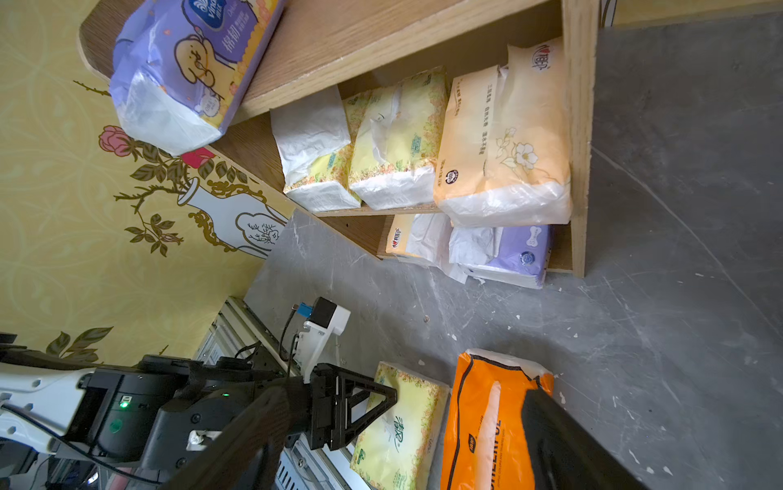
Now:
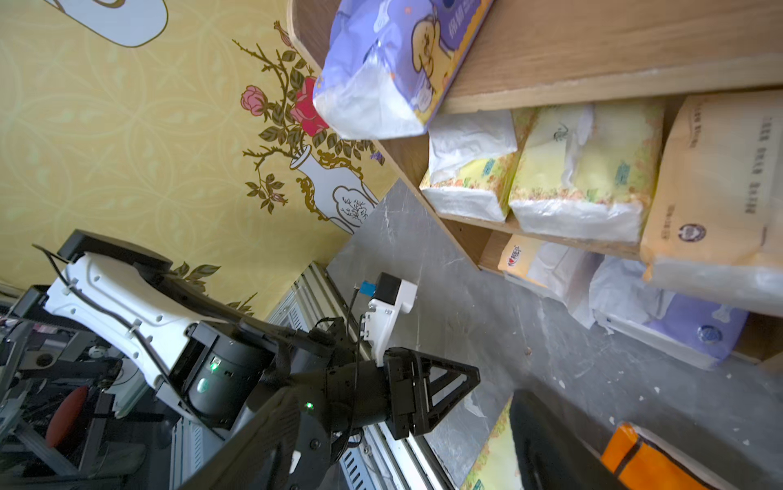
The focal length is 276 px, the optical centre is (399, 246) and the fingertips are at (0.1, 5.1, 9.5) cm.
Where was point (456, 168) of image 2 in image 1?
[306, 167]
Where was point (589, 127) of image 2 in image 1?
[395, 113]
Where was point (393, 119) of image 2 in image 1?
[190, 127]
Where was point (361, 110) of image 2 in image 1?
[157, 123]
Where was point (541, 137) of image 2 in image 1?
[365, 128]
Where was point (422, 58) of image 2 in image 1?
[194, 71]
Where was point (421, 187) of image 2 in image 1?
[284, 191]
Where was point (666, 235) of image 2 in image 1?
[440, 183]
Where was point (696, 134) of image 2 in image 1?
[458, 106]
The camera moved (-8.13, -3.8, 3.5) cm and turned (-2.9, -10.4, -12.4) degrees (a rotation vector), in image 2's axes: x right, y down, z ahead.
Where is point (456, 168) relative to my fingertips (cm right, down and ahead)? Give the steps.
In image 1: (306, 167)
Lens distortion: small
Without the rotation = (306, 167) rotated by (2.9, 10.4, 12.4) degrees = (378, 142)
Shift in x = 378 - 456 = -78 px
Pixels from centre = 378 - 399 = -21 px
Depth = (focal length * move right - pixels from centre * move ahead) / shift = (276 * (-8.13) - (-21) * 3.5) / (-78) = (-2243.88 - (-73.5)) / (-78) = -2170.38 / (-78) = 27.8 cm
Right of the camera ≈ 5.7 cm
Down from the camera ≈ -7.3 cm
From the fingertips = (right, down, depth) - fingertips = (5.7, -7.3, 27.8) - (0.1, 5.1, 9.5) = (5.6, -12.4, 18.3) cm
If I closed now, would that point be between the fingertips? no
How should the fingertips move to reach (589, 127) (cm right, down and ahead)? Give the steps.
In image 1: (395, 113)
Lens distortion: small
Without the rotation = (395, 113) rotated by (2.9, 10.4, 12.4) degrees = (478, 100)
Shift in x = 478 - 589 = -111 px
Pixels from centre = 478 - 399 = 79 px
Depth = (focal length * move right - pixels from centre * move ahead) / shift = (276 * (-8.13) - 79 * 3.5) / (-111) = (-2243.88 - 276.5) / (-111) = -2520.38 / (-111) = 22.7 cm
Right of the camera ≈ 15.6 cm
Down from the camera ≈ -9.1 cm
From the fingertips = (right, down, depth) - fingertips = (15.6, -9.1, 22.7) - (0.1, 5.1, 9.5) = (15.5, -14.2, 13.2) cm
If I closed now, would that point be between the fingertips? no
